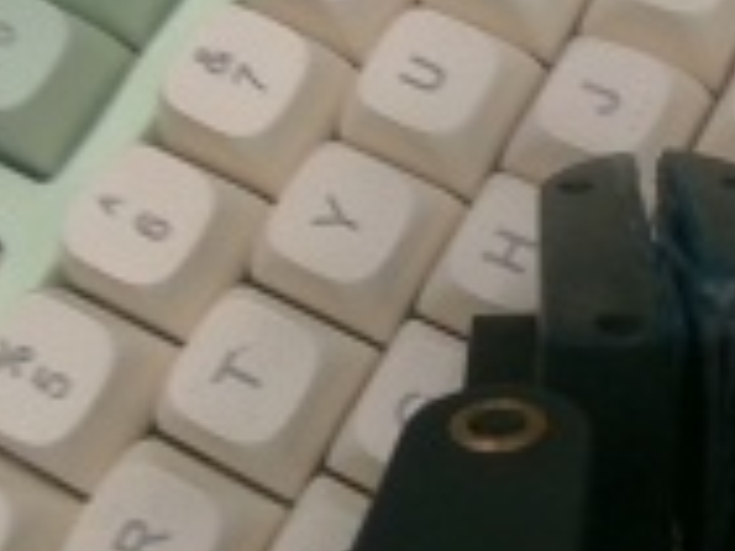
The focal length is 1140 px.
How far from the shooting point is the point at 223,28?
0.13 meters

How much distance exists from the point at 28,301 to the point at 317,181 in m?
0.03

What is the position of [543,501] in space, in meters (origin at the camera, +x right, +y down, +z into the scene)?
(0.011, 0.014, 0.069)

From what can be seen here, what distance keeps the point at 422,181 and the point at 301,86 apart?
0.057ft

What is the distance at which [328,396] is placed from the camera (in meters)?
0.12

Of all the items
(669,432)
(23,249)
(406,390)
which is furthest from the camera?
(23,249)

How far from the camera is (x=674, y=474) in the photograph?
0.280 ft

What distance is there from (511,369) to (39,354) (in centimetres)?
5.4

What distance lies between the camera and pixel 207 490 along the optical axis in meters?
0.12

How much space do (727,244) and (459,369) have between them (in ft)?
0.11

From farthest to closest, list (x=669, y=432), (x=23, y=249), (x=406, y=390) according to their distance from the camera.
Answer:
(x=23, y=249) > (x=406, y=390) > (x=669, y=432)

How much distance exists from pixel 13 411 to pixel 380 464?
0.124 feet

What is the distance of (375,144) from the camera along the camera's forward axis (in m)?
0.13

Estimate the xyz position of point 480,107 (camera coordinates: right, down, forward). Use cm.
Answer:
(1.3, -1.8, 12.5)

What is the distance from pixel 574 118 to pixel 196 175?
0.133 ft

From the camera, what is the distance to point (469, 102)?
12.5cm

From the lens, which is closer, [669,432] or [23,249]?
[669,432]

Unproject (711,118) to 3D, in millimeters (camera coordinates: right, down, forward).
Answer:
(37, -17, 120)

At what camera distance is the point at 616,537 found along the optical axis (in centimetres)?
8.2

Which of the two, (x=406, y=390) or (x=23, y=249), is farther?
(x=23, y=249)

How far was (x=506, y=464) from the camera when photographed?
7.3cm

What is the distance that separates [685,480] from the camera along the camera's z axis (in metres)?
0.09
